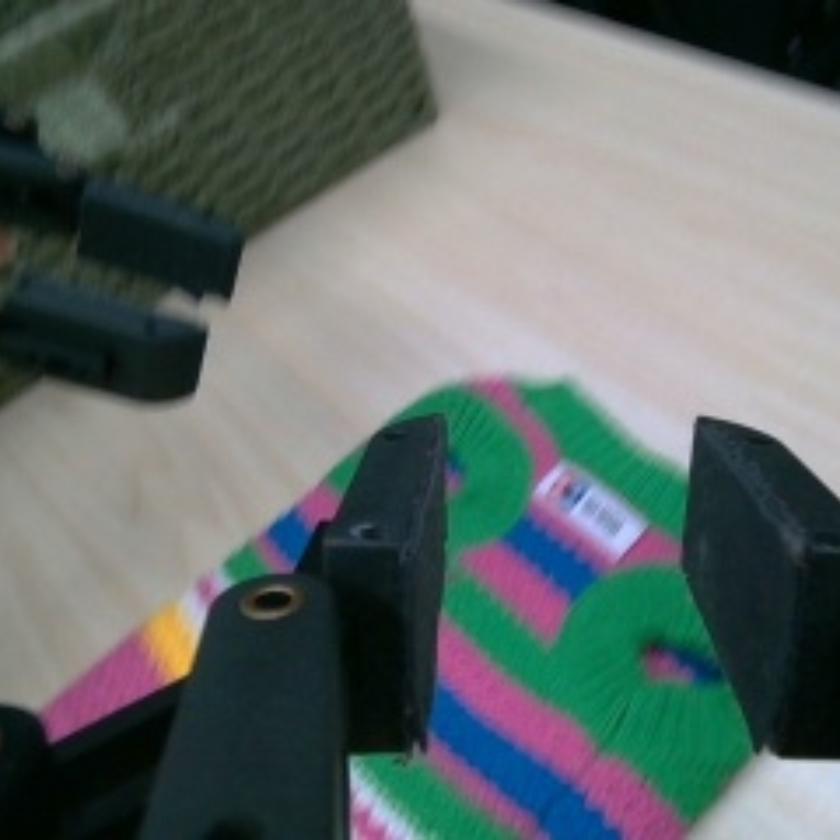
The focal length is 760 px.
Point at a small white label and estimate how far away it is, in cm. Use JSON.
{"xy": [593, 509], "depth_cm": 24.6}
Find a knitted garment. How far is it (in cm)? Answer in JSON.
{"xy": [589, 743], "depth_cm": 20.3}
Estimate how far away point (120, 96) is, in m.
0.317
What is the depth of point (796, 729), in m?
0.076
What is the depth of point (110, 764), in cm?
6.4
